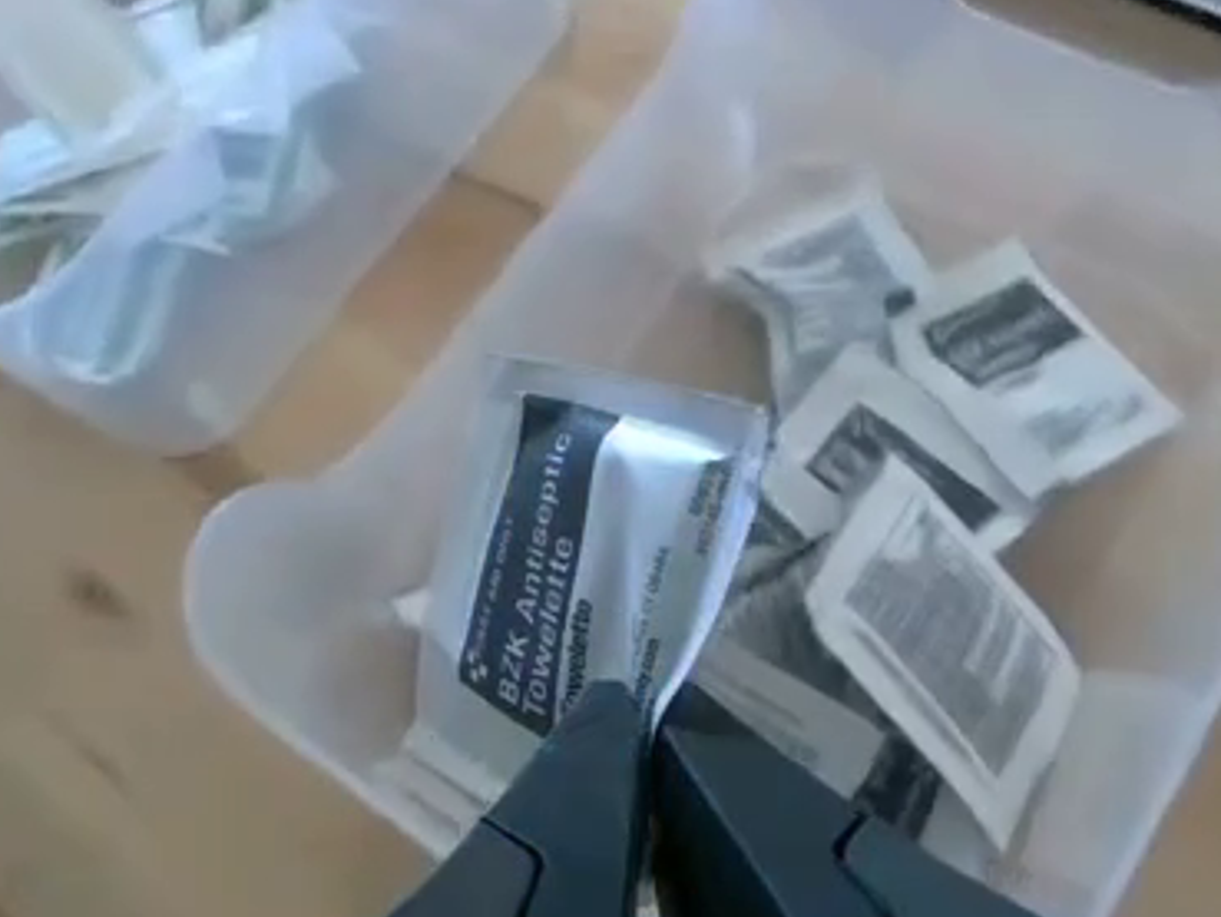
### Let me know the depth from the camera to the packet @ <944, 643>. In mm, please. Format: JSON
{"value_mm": 187}

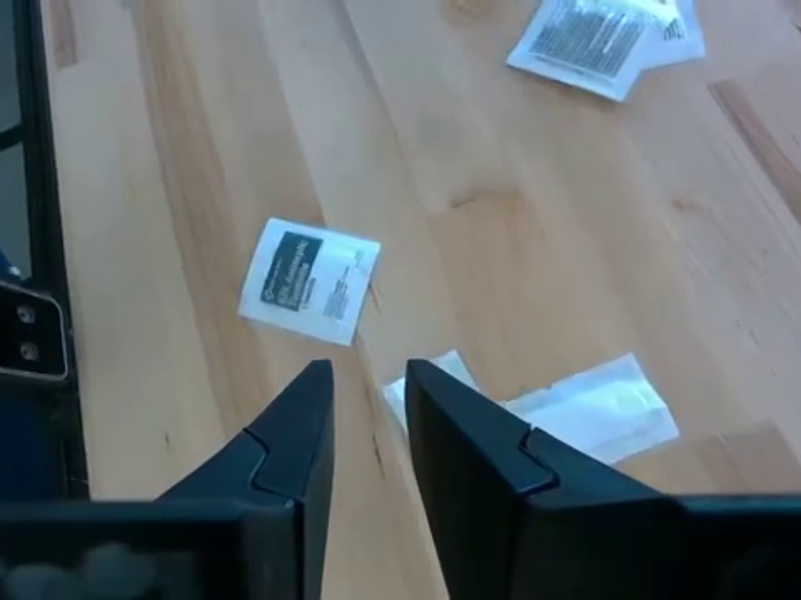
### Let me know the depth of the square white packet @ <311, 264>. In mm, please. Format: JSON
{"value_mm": 253}

